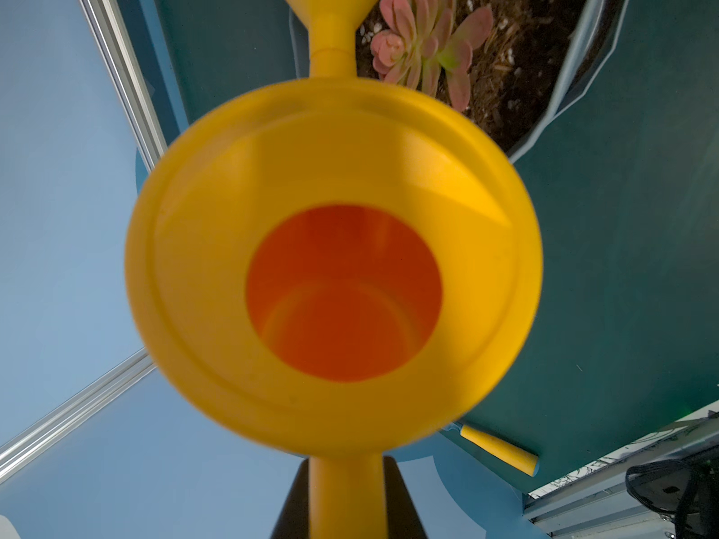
- what depth is the point at [52, 228] at
Round it.
- approximately 17 in
- Is the point at [176, 34] in excess of 10 in from the lens?
- yes
- Which sits in front relative to the camera, the point at [561, 453] or the point at [643, 297]?
- the point at [643, 297]
